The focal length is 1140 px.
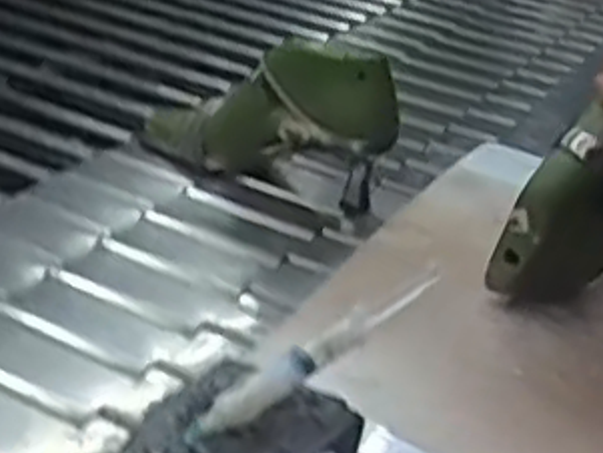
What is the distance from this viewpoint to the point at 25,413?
679 millimetres

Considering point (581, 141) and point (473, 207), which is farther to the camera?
point (473, 207)

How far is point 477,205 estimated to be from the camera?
921mm

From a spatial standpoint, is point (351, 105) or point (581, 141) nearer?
point (581, 141)

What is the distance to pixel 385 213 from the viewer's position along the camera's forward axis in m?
1.065

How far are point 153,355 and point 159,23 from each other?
84.6cm

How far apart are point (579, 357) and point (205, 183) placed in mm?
406

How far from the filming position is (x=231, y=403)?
0.549 m

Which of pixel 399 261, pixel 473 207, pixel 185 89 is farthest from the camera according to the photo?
pixel 185 89

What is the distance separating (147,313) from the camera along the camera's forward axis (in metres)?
0.800

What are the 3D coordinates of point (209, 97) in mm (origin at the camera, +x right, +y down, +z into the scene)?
(-97, -136, 1206)

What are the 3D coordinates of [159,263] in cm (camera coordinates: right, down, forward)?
(-11.0, 2.9, 87.9)

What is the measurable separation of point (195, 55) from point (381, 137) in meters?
0.417

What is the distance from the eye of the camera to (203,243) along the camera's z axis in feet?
3.056

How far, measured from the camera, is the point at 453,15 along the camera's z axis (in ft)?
5.620

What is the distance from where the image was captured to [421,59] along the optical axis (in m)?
1.505

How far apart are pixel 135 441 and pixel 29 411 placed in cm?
18.4

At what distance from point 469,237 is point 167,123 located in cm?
35.3

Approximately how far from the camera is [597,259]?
804 millimetres

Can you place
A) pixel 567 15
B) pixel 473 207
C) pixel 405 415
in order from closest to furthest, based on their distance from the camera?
pixel 405 415, pixel 473 207, pixel 567 15

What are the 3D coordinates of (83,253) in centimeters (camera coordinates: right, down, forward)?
(-16.7, 2.1, 86.5)

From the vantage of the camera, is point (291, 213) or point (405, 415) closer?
point (405, 415)

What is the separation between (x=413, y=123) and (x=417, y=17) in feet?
1.516
